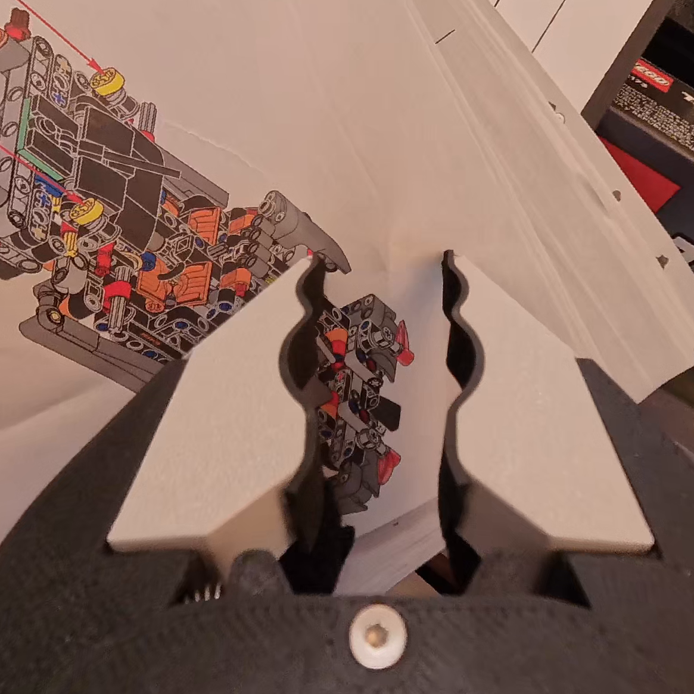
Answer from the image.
Input: Between the spot at pixel (365, 312) and the spot at pixel (347, 93), what's the distance (cm)? A rough figure will do. Use a full sentence.
Output: The Euclidean distance from the spot at pixel (365, 312) to the spot at pixel (347, 93) measures 7 centimetres.
Input: Give an estimate of the distance between the spot at pixel (189, 484) and the spot at pixel (538, 216). Measure in cm. A rough figure will do. Use a full sentence.
Output: The distance separating the spot at pixel (189, 484) and the spot at pixel (538, 216) is roughly 13 centimetres.
Input: Checking: how far is the spot at pixel (538, 216) from my camera right now (cm)? A rough figure will do. Use a full sentence.
Output: In camera coordinates, the spot at pixel (538, 216) has a depth of 15 centimetres.
Input: Does the spot at pixel (347, 93) sit beyond the 28 centimetres mark from the camera?
Output: Nope
Input: Say which is nearer to the lens: the spot at pixel (422, 330) or the spot at pixel (475, 491). Use a full sentence.
Output: Of the spot at pixel (422, 330) and the spot at pixel (475, 491), nearest the camera position is the spot at pixel (475, 491).
Input: Which of these two is further from the camera: the spot at pixel (382, 638), the spot at pixel (365, 312)? Use a full sentence.
Output: Of the spot at pixel (382, 638) and the spot at pixel (365, 312), the one farther from the camera is the spot at pixel (365, 312).
